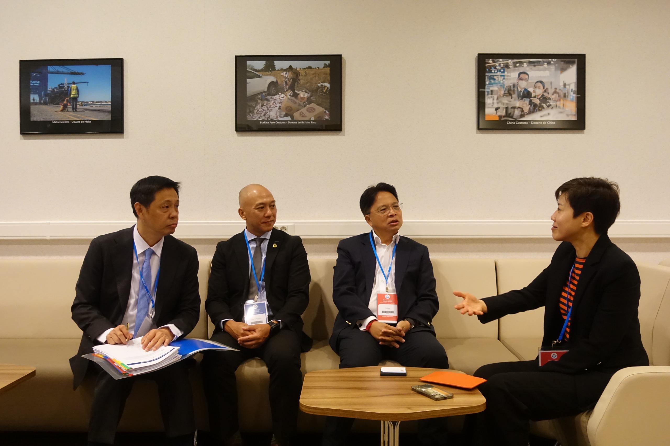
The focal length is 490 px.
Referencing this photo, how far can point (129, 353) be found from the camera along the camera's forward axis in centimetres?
230

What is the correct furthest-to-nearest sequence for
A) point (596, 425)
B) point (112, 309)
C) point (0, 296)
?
point (0, 296) → point (112, 309) → point (596, 425)

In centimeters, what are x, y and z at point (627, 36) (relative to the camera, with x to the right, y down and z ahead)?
(210, -134, 352)

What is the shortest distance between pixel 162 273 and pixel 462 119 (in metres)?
2.30

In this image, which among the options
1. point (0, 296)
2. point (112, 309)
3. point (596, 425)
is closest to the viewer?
point (596, 425)

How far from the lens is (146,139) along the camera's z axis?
3.59m

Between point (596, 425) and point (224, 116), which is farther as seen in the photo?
point (224, 116)

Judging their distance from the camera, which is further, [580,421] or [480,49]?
[480,49]

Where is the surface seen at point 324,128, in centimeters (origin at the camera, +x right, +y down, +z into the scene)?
(-7, -68, 352)

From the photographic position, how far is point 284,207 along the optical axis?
141 inches

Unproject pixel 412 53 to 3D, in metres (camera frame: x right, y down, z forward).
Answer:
(0.55, -1.22, 3.53)

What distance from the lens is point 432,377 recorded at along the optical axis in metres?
2.00

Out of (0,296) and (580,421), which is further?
(0,296)

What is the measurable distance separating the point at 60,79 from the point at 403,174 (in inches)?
102

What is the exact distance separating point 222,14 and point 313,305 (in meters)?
2.18

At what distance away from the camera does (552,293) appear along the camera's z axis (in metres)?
2.33

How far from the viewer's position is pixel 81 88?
3.56 metres

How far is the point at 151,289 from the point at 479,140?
241cm

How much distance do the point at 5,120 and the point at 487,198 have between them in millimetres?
3564

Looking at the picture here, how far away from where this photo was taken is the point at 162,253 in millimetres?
2680

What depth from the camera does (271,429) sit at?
8.96 ft

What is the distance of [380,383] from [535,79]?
8.44 feet

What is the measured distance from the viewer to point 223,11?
3.54 meters
